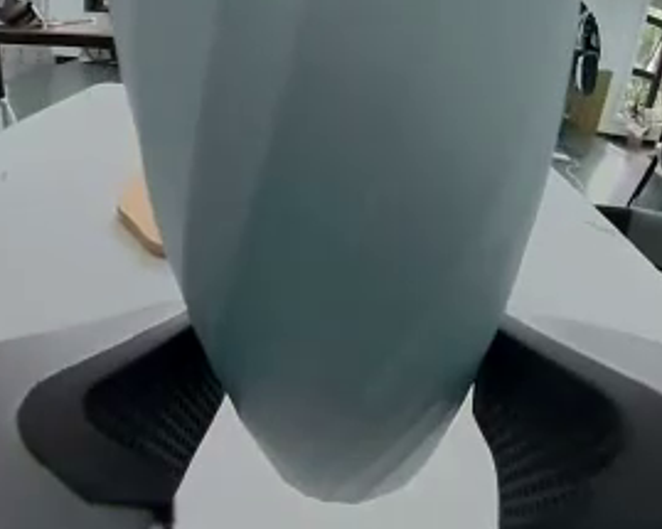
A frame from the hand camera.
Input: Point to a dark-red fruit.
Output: not in the image
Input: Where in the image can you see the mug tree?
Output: can't see any mug tree
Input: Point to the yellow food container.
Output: yellow food container not visible
